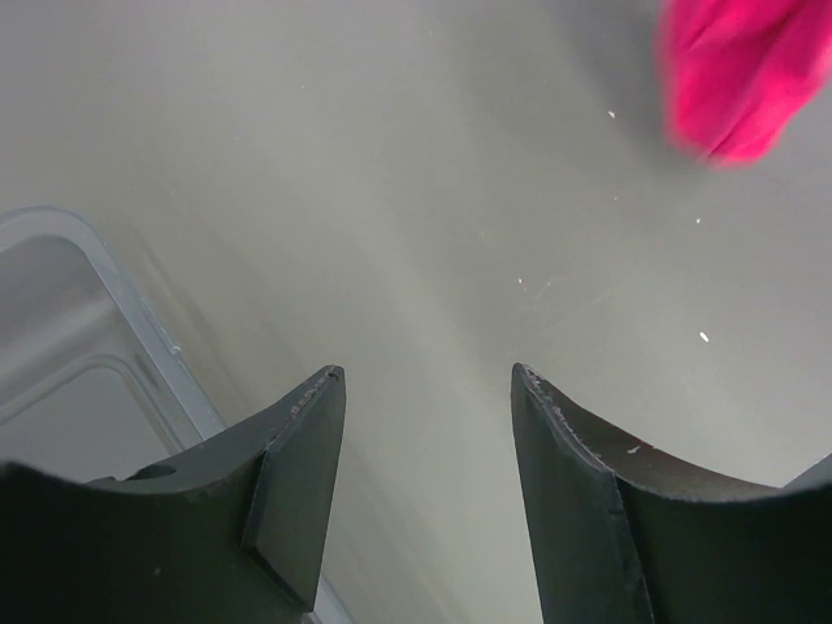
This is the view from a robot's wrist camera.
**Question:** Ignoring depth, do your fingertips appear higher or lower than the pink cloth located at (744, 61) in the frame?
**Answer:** lower

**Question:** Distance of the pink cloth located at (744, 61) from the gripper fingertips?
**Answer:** ~295 mm

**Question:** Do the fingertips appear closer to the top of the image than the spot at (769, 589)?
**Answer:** yes

